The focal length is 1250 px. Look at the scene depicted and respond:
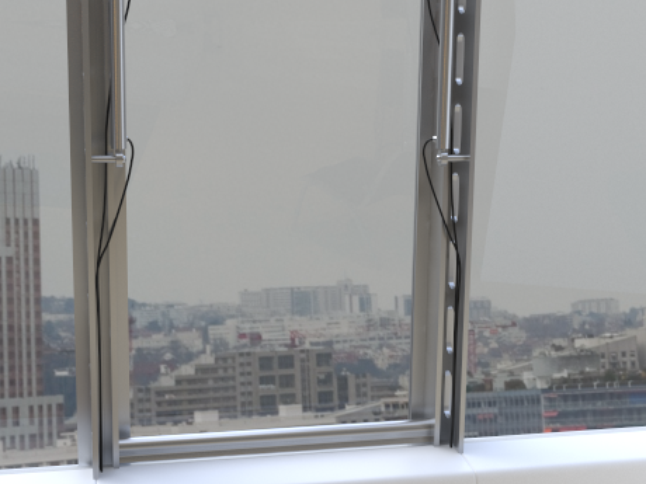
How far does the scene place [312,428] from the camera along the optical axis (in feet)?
17.8

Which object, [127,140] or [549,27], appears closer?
[127,140]

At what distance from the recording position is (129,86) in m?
5.15

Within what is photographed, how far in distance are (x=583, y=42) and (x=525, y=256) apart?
39.0 inches

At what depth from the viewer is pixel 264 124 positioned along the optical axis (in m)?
5.28

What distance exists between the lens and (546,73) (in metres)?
5.48

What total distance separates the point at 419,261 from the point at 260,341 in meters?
0.78

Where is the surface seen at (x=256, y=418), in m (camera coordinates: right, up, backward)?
(-0.29, -0.78, -5.52)

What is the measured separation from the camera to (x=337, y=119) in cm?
534

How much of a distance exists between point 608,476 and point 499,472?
1.64 feet

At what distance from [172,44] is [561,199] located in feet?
6.10

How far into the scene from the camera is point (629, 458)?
536cm

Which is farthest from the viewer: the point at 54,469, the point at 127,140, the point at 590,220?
the point at 590,220

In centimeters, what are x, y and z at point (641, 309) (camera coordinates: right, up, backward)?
(150, -32, -579)

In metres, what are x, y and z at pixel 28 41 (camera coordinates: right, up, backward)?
(-1.16, 0.79, -5.04)

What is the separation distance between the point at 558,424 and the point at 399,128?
1620 mm

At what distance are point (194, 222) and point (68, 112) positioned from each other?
0.68 metres

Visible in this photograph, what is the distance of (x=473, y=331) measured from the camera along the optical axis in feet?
18.5

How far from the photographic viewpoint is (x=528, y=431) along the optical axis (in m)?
5.79

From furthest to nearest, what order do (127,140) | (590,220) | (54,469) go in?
(590,220)
(54,469)
(127,140)

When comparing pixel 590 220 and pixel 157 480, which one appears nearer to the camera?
pixel 157 480

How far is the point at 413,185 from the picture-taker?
546cm
